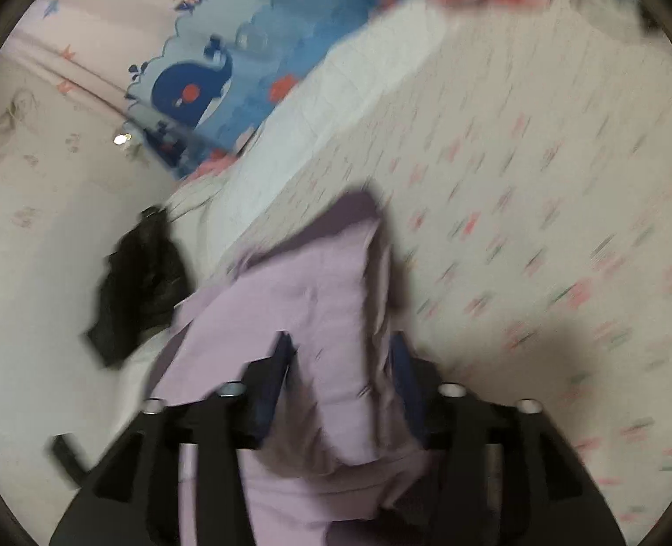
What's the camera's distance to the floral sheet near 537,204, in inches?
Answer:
Looks like 5.2 inches.
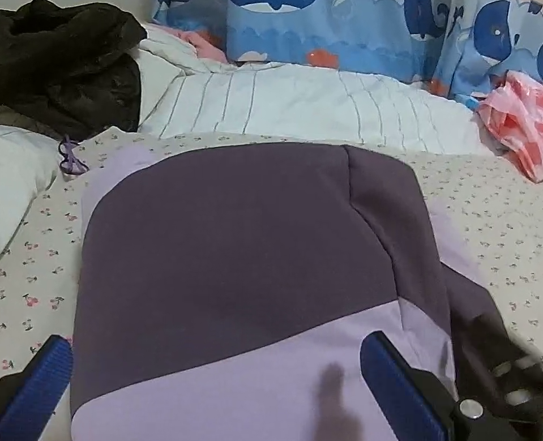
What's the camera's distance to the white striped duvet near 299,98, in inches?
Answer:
Looks like 30.7 inches.
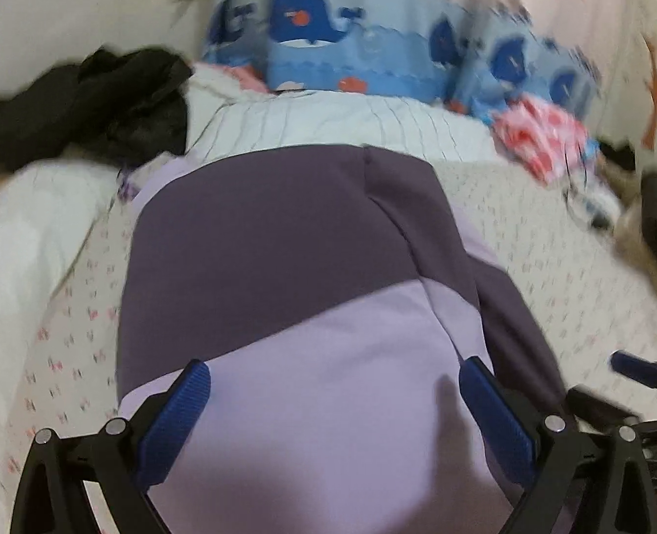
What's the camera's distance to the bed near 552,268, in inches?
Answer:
Looks like 16.1 inches.
